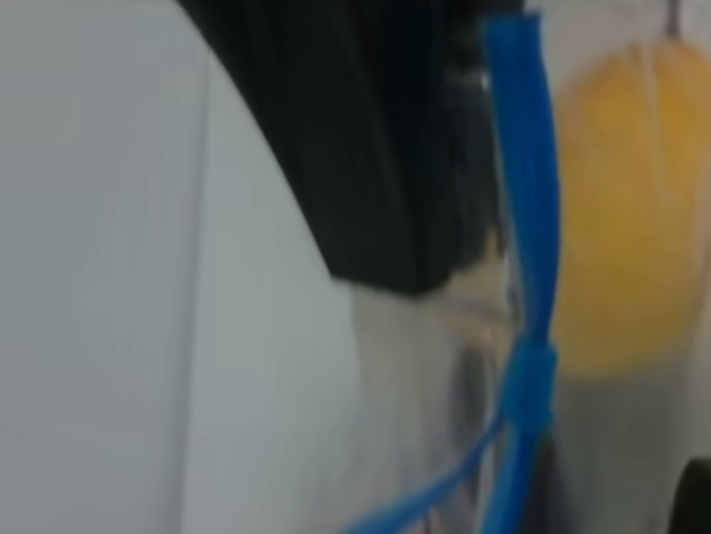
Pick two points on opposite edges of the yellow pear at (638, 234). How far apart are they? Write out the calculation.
Actual size: about 8.3 cm
Endpoints: (638, 367), (640, 44)
Apparent size = sqrt((640 - 638)^2 + (367 - 44)^2) = 323 px
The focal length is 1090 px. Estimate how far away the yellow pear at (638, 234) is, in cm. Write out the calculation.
Depth = focal length * actual size / apparent size = 1090 * 8.3 / 323 = 28.0 cm
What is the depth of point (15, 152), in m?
0.580
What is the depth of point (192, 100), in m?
0.605
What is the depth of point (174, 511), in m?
0.599
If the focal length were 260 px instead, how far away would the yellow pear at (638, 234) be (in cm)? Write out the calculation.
Depth = focal length * actual size / apparent size = 260 * 8.3 / 323 = 6.7 cm
